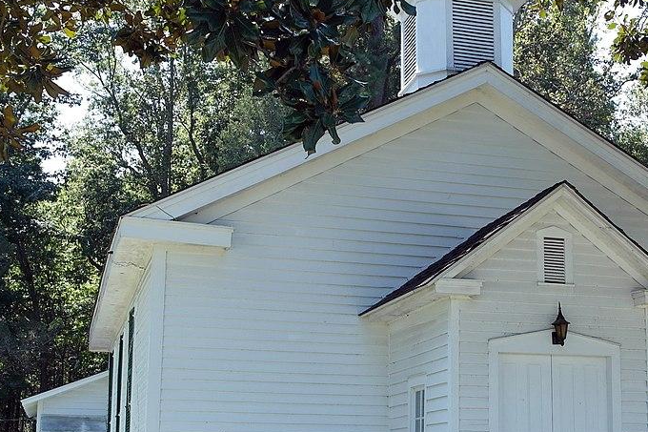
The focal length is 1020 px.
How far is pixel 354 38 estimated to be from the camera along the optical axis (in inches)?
231

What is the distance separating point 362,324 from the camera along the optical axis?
47.7 ft

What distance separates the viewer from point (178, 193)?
14.0 meters

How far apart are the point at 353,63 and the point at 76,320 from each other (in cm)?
3921

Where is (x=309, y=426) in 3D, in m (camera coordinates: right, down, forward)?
(-0.21, 2.94, 14.10)

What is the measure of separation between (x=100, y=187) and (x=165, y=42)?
112ft

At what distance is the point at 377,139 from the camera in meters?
15.1

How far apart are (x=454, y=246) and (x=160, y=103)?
2730cm

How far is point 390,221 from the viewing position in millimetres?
14951

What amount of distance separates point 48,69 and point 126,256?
24.5ft

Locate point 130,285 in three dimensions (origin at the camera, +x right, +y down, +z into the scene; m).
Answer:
(-3.22, 1.17, 17.26)

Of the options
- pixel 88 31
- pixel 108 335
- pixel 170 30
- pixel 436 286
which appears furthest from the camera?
pixel 88 31

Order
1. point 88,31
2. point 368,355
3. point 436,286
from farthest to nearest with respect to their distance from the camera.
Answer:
point 88,31, point 368,355, point 436,286

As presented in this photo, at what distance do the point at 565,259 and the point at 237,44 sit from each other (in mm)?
8697

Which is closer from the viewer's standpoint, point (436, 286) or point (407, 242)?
point (436, 286)

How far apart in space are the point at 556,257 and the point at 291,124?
796 cm

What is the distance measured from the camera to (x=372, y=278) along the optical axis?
14735 mm

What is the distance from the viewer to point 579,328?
1270 centimetres

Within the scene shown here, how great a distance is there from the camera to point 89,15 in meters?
8.90

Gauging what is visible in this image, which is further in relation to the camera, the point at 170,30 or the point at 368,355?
the point at 368,355

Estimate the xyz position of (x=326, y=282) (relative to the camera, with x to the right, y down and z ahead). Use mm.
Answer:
(39, 958, 14581)

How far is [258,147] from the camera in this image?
33749mm
